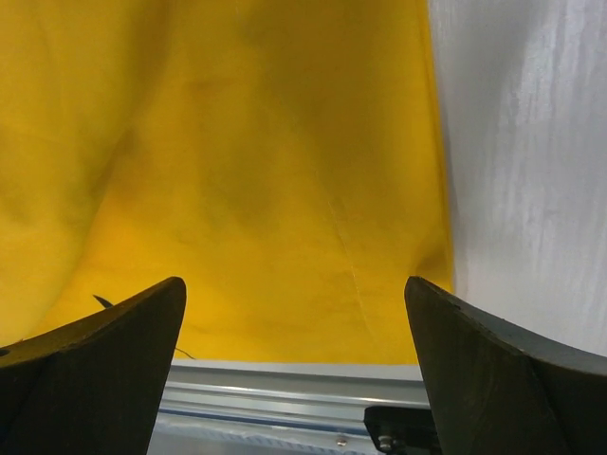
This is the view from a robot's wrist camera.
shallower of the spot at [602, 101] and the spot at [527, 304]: The spot at [602, 101]
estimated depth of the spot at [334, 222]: 149 mm
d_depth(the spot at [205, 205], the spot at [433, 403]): 38 mm
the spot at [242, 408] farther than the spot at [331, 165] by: 201 mm
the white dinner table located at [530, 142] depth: 112 mm
